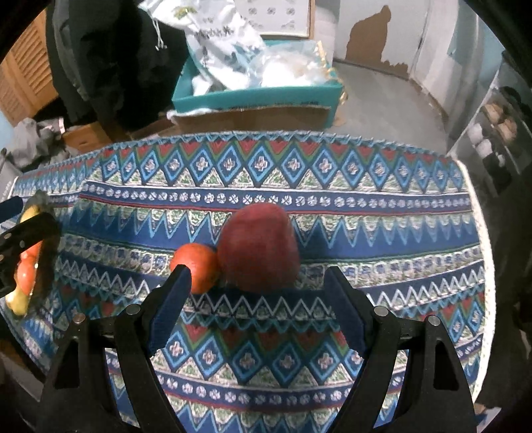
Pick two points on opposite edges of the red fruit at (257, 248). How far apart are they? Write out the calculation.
True span ≈ 5.9 cm
Endpoints: (218, 258), (295, 239)
Span in the image = √((295 − 218)² + (258 − 239)²) = 79 px
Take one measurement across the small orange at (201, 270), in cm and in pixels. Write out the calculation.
True span ≈ 4.3 cm
Endpoints: (179, 247), (214, 284)
Span in the image = √((214 − 179)² + (284 − 247)²) = 51 px
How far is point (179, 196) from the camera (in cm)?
22.3
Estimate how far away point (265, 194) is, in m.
0.219
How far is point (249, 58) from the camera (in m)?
0.355
